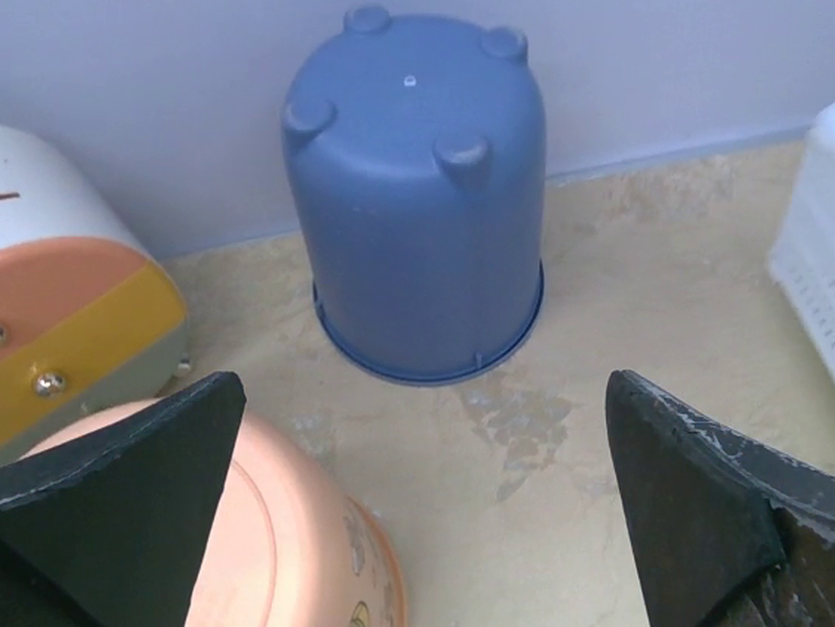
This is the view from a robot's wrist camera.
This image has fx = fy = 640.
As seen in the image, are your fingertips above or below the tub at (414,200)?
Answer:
The fingertips appear below the tub at (414,200) in the image.
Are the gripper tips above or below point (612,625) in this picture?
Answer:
In the picture, the gripper tips are above point (612,625).
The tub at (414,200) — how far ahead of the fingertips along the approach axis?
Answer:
Roughly 9.5 inches.
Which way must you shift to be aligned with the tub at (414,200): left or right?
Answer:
Left, I think.
